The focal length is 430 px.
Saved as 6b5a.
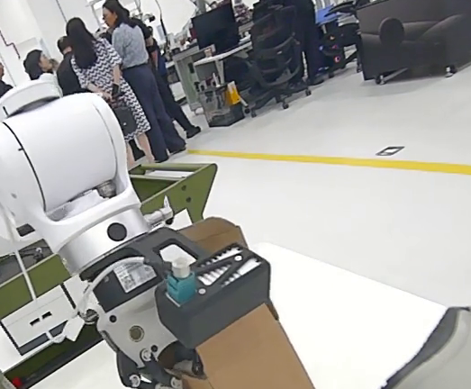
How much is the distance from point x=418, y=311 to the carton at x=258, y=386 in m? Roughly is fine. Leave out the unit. 0.3
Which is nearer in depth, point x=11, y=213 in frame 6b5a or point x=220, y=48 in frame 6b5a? point x=11, y=213 in frame 6b5a
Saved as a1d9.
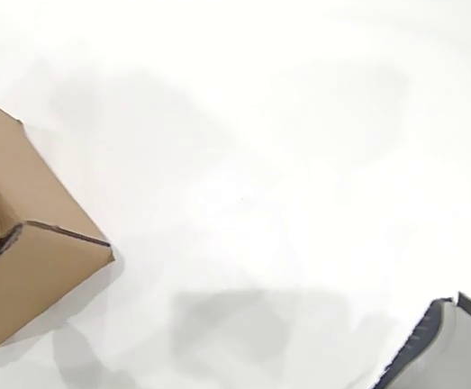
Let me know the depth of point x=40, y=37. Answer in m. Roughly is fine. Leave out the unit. 0.2
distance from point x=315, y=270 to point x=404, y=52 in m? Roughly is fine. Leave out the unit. 0.1
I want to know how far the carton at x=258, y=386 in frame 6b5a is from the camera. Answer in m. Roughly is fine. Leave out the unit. 0.3
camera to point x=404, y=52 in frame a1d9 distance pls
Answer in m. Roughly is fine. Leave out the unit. 0.2
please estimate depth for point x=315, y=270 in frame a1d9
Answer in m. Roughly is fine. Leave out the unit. 0.2
